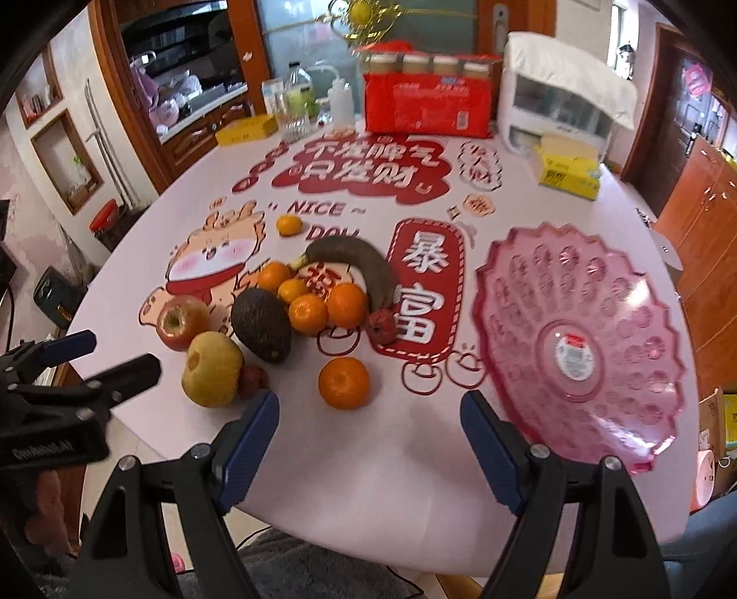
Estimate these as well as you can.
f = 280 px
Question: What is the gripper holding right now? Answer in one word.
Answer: Nothing

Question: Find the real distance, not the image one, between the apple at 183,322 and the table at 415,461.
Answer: Approx. 10.5 inches

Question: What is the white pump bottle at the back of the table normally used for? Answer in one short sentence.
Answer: It is normally used to dispense a liquid by pressing the pump.

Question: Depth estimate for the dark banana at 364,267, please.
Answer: Approx. 11.9 inches

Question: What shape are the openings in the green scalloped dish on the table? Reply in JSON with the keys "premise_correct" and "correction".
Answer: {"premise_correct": false, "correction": "The scalloped dish on the table is pink, not green."}

